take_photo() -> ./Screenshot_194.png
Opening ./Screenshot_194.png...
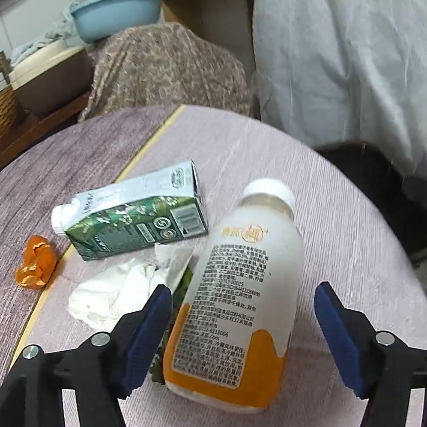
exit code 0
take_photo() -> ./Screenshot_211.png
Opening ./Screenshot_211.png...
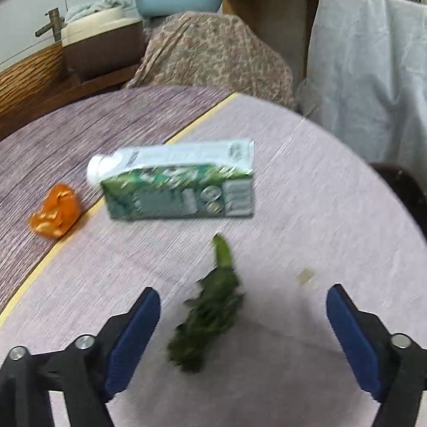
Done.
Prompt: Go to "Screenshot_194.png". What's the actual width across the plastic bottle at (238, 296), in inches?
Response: 2.1 inches

